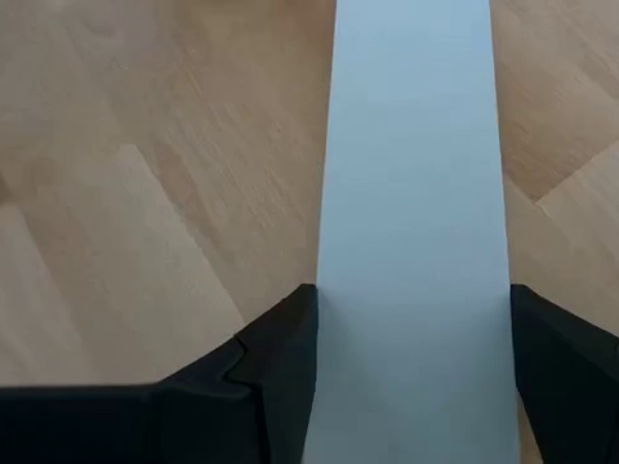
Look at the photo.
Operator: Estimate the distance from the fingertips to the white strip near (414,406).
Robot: 1.0 inches
